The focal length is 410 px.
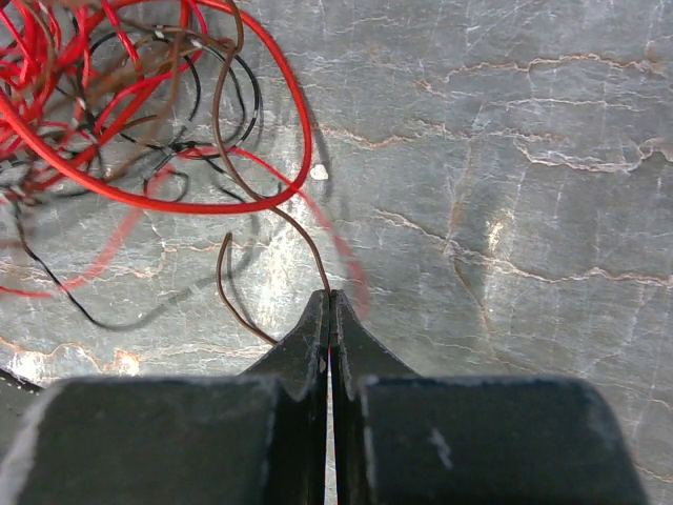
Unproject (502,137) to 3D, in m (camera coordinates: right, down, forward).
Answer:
(0.057, -0.040, 0.140)

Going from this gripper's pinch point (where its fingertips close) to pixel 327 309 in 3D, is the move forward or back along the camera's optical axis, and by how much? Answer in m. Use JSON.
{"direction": "back", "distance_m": 0.023}

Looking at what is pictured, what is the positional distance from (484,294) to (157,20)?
167 millimetres

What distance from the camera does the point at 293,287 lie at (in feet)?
0.556

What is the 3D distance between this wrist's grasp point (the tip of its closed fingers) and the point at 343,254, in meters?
0.022

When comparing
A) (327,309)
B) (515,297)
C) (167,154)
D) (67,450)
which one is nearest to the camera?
(67,450)

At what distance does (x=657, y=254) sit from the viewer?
0.441 feet

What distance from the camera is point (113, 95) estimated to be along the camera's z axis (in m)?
0.171

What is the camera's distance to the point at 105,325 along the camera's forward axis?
0.651 feet

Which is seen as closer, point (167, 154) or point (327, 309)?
point (327, 309)

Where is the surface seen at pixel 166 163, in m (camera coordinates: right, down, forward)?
(-0.072, -0.038, 0.174)

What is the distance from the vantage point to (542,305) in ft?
0.480

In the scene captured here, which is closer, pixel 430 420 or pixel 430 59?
pixel 430 420

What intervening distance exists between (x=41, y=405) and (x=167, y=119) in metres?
0.160

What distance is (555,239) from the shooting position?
0.464 ft

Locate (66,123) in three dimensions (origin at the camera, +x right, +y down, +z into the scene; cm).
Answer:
(-11.9, -5.8, 18.1)

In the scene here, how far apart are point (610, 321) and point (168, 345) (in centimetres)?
18.1

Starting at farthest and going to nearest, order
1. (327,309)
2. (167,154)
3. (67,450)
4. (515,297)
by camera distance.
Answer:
(167,154) → (515,297) → (327,309) → (67,450)

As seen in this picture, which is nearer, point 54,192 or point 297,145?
point 297,145

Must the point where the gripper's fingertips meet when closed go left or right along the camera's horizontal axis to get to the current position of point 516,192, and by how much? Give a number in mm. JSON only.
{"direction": "right", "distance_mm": 65}

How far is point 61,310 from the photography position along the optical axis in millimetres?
204

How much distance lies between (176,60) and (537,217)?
0.493ft

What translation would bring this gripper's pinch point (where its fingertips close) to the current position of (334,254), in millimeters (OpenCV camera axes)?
(2, -18, 13)

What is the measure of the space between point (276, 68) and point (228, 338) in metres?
0.113

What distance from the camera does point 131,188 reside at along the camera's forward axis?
7.12 inches

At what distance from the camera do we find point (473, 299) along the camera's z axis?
0.152m

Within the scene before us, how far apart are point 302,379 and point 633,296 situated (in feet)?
0.409
